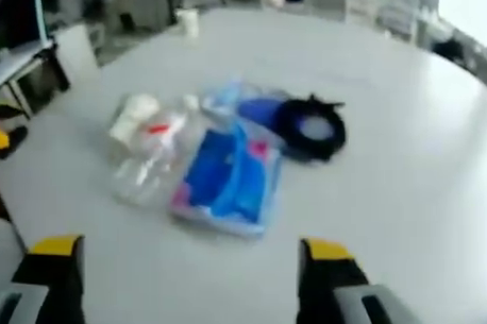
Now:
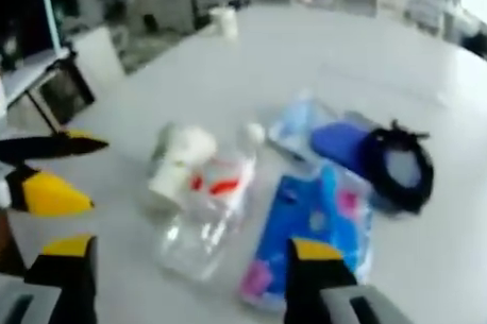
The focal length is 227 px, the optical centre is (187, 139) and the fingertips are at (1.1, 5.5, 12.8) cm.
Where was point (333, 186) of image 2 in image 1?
[244, 137]
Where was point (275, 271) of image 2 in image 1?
[196, 190]
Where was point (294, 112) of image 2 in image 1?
[226, 89]
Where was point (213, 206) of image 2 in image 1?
[150, 144]
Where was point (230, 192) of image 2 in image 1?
[161, 133]
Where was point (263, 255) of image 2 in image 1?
[187, 180]
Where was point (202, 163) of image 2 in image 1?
[147, 118]
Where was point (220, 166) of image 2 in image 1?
[157, 118]
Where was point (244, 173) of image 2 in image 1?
[173, 123]
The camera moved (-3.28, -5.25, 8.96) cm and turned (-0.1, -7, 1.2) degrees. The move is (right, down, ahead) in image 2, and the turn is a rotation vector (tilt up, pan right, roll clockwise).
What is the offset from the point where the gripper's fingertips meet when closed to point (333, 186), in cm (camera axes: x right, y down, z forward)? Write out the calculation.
Match in image 1: (244, 137)
Lens distortion: too large to triangulate
Estimated depth ≈ 15.8 cm
Right of the camera ≈ 12.2 cm
Down from the camera ≈ 4.0 cm
From the fingertips = (right, down, depth) - fingertips = (12.2, 4.0, 15.8) - (1.1, 5.5, 12.8) = (11.1, -1.5, 3.0) cm
Would the fingertips close on that exact spot? no
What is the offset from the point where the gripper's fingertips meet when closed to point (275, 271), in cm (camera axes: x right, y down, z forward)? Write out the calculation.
Match in image 1: (196, 190)
Lens distortion: too large to triangulate
Estimated depth ≈ 14.9 cm
Right of the camera ≈ 7.1 cm
Down from the camera ≈ 10.6 cm
From the fingertips = (right, down, depth) - fingertips = (7.1, 10.6, 14.9) - (1.1, 5.5, 12.8) = (6.0, 5.1, 2.1) cm
Would the fingertips close on that exact spot? no
